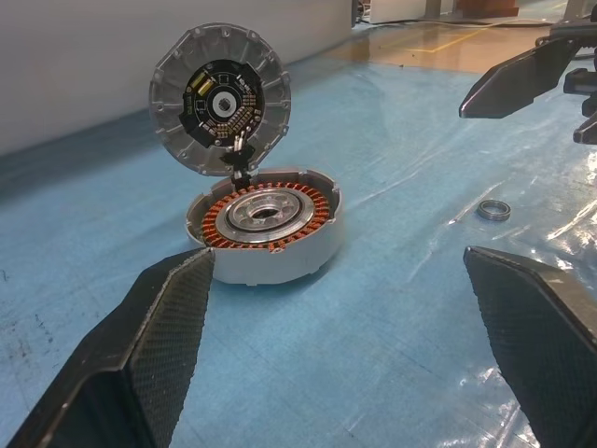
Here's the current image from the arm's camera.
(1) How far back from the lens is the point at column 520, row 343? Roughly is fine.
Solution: Approximately 81 mm.
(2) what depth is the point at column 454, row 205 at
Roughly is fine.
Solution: Approximately 255 mm.
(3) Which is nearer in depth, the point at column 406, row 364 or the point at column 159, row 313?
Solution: The point at column 159, row 313.
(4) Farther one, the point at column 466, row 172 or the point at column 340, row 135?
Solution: The point at column 340, row 135.
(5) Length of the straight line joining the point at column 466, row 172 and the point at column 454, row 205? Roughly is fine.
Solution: Approximately 51 mm.
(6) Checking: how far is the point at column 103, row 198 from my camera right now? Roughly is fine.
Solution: Approximately 321 mm.
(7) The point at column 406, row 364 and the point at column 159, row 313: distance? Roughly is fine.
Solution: Approximately 125 mm.
